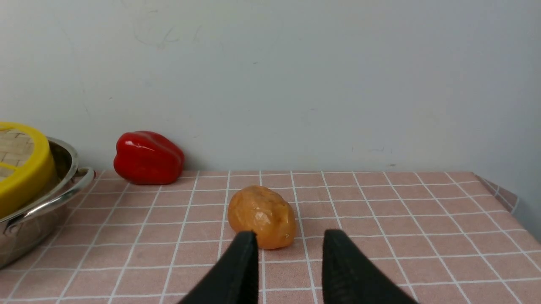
Comparing the spot at column 514, row 289 with the spot at column 471, row 17, the object at greater depth is the spot at column 471, row 17.
The spot at column 371, row 156 appears at a camera distance of sixty-one centimetres.
The picture puts the spot at column 223, row 123 at a depth of fifty-eight centimetres.
Between the spot at column 404, row 278 and the spot at column 429, row 215, the greater distance from the camera belongs to the spot at column 429, row 215.
The distance from the camera to the spot at column 301, row 233 is forty-five centimetres.
Taking depth into account, the spot at column 429, row 215 and the spot at column 471, row 17 are twenty-seven centimetres apart.
Straight-line distance, the spot at column 514, row 289 to the spot at column 371, row 156: twenty-eight centimetres.
